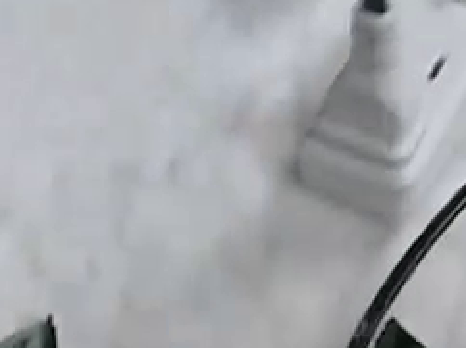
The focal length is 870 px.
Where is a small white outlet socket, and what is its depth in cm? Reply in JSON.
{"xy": [374, 139], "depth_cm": 19.3}
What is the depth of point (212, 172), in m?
0.232
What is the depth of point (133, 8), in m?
0.264
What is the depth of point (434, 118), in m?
0.199
